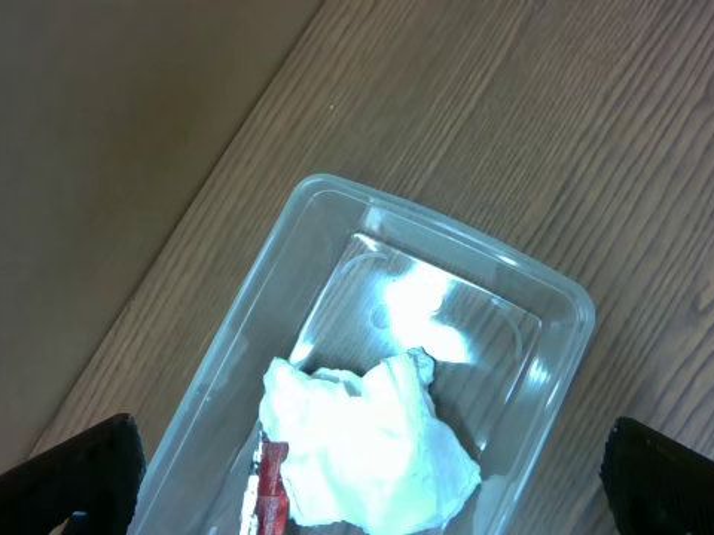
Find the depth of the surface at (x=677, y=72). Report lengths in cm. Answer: About 34.8 centimeters
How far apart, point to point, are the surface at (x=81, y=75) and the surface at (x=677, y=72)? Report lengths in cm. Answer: About 40.9 centimeters
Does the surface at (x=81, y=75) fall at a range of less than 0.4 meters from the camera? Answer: Yes
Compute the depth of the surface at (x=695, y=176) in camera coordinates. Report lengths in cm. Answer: About 33.3 centimeters
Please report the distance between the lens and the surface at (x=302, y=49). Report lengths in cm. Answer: About 42.7 centimeters
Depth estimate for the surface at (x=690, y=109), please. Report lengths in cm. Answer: About 34.1 centimeters
